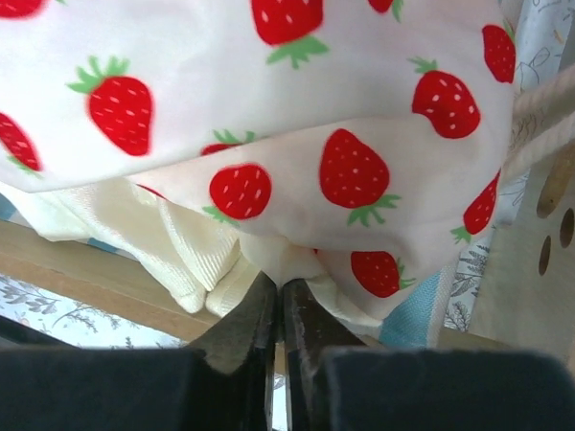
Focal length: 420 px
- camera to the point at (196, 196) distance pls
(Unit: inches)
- about 4 in
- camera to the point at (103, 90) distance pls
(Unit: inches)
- about 4 in
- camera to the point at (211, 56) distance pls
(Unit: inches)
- about 3 in
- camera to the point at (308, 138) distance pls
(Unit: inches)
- about 4 in
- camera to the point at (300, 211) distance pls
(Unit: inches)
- about 4 in
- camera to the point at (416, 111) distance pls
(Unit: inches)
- about 4 in
